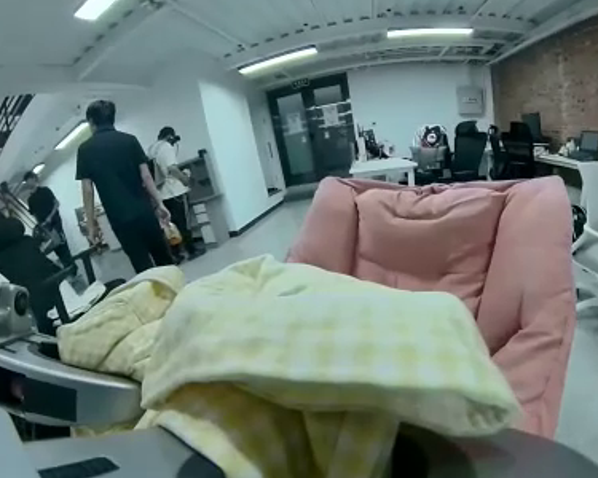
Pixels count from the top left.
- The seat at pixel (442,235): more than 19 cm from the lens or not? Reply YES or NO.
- YES
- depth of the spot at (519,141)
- 212.8 cm or so.
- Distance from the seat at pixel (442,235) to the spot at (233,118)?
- 430.9 cm or so.
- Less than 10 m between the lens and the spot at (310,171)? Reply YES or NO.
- YES
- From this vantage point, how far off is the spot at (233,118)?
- Somewhere near 398.5 cm.
